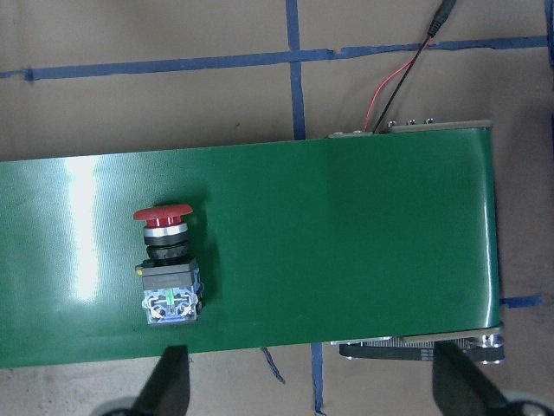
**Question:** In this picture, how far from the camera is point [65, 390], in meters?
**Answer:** Looking through the camera, point [65, 390] is about 0.361 m away.

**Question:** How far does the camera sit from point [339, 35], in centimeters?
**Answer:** Point [339, 35] sits 35.4 cm from the camera.

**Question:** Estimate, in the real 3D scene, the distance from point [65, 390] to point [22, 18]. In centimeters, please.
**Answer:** Point [65, 390] and point [22, 18] are 32.9 cm apart.

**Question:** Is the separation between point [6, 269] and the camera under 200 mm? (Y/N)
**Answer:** N

